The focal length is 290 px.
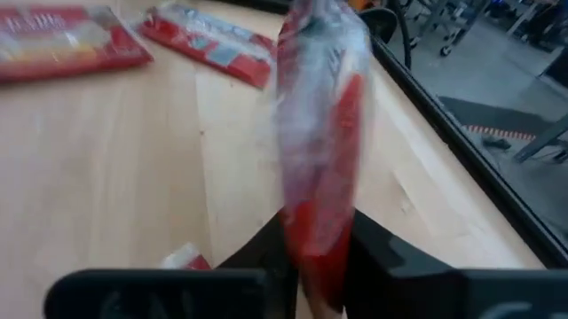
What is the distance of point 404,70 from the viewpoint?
44.0cm

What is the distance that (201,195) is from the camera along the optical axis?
7.98 inches

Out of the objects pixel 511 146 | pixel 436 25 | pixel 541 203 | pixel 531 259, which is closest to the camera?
pixel 531 259

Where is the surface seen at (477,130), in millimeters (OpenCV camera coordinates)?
(1545, -248, 2293)

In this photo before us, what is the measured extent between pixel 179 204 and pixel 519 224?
318 millimetres

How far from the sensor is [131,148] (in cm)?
21.1

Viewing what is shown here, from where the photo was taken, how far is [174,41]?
31.5cm

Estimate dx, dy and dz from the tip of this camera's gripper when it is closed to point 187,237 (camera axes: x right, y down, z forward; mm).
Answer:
(-72, 29, 71)

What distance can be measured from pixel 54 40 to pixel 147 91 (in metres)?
0.087

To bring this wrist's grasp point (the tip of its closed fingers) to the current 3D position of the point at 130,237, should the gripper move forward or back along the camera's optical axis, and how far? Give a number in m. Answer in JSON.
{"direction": "forward", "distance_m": 0.059}

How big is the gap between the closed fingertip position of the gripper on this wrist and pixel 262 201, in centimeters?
11.1

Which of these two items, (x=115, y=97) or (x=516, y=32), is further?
(x=516, y=32)

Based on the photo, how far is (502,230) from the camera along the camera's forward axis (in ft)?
0.913

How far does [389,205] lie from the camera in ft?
0.836

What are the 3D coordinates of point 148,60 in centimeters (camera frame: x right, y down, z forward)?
(-13.2, -9.8, 27.8)

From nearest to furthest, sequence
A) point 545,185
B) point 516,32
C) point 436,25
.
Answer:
1. point 545,185
2. point 436,25
3. point 516,32

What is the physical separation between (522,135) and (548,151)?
242 mm

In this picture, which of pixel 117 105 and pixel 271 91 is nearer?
pixel 117 105

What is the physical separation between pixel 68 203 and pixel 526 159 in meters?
2.811

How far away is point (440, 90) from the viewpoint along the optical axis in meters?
2.615

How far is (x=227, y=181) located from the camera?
0.218m

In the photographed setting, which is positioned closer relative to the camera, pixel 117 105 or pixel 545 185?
pixel 117 105

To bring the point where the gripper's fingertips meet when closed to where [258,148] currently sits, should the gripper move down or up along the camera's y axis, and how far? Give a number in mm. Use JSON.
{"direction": "up", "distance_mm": 30}

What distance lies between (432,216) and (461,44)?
453.4 centimetres

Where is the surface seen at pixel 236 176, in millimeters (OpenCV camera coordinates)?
(-38, 12, 224)

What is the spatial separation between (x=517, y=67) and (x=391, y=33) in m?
4.540

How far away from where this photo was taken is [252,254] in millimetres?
64
